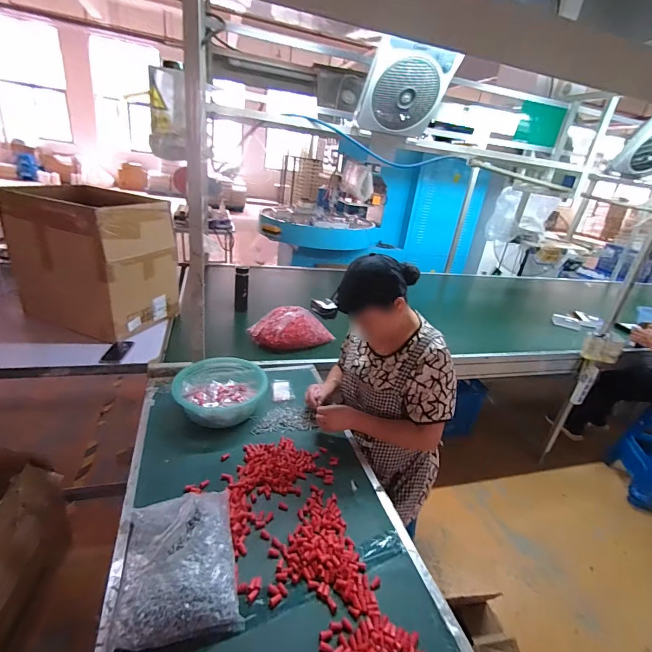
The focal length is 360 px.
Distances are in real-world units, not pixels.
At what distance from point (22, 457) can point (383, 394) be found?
1.39m

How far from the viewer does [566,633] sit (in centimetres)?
138.2

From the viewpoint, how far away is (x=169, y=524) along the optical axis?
2.328 feet

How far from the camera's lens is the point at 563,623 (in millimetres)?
1412

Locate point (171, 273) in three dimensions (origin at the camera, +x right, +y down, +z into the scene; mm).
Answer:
(-704, -238, 1624)

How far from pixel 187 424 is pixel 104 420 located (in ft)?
4.52

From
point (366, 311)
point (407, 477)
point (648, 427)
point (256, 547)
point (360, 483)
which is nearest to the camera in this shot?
point (256, 547)

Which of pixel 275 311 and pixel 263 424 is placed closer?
pixel 263 424

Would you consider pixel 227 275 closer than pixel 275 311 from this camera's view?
No

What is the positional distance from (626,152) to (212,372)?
7.644 feet

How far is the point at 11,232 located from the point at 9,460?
86.8cm

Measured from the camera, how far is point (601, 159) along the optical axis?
1960 millimetres

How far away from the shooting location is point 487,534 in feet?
5.52

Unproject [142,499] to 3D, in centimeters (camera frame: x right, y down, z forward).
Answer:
(-42.6, 40.4, 83.1)

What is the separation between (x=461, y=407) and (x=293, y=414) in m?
1.55

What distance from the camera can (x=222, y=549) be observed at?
704 millimetres

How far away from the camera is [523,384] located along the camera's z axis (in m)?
2.15

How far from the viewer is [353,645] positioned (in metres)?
0.61

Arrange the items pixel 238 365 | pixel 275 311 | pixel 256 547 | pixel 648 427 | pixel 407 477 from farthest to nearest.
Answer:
pixel 648 427 → pixel 275 311 → pixel 238 365 → pixel 407 477 → pixel 256 547

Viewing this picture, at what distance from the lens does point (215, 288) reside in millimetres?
2502

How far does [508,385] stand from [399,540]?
5.598ft

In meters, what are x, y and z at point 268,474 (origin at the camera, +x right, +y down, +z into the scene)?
(-0.147, 0.378, 0.910)

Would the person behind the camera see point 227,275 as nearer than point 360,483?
No
